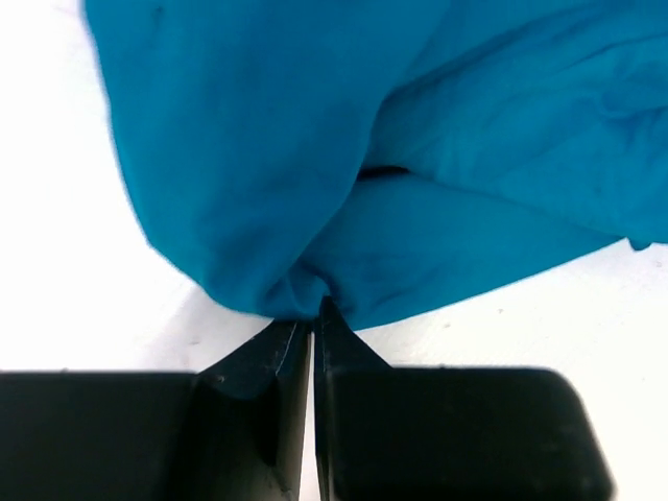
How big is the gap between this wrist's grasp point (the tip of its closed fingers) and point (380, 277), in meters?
0.030

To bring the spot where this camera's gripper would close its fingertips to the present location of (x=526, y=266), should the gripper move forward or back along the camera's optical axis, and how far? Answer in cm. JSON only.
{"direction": "forward", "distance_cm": 2.3}

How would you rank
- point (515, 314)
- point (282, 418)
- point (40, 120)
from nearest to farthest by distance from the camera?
point (282, 418) → point (40, 120) → point (515, 314)

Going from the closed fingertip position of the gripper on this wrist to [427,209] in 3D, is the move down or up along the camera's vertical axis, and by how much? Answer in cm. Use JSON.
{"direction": "up", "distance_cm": 3.6}

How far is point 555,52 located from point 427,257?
8.4 cm

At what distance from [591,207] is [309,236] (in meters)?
0.108

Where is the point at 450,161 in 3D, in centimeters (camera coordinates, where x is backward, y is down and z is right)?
(-14.6, -3.4, 4.3)

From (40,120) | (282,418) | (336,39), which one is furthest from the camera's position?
(40,120)

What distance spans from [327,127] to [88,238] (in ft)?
0.331

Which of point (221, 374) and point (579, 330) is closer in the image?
point (221, 374)

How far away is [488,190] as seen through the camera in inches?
5.98

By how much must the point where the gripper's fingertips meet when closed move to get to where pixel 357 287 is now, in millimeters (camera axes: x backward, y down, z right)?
(-11, -5, 16)

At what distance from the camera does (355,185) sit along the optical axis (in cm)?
15.1

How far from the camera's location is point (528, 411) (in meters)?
0.032

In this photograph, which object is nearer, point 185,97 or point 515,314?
point 185,97

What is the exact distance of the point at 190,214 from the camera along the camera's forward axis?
125 millimetres

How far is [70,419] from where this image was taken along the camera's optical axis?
0.032 m

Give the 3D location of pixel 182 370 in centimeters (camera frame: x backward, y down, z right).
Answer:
(-17.6, 4.9, -6.4)

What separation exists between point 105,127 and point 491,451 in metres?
0.160

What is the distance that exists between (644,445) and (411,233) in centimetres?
17.9

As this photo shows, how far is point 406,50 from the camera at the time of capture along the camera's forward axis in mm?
124

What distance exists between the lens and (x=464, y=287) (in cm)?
17.1

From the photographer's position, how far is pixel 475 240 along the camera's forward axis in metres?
0.164

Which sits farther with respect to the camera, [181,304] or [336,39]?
[181,304]

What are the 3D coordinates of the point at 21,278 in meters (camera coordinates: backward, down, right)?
(-0.154, 0.008, -0.118)

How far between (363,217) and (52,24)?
125 mm

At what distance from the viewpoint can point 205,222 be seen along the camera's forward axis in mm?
125
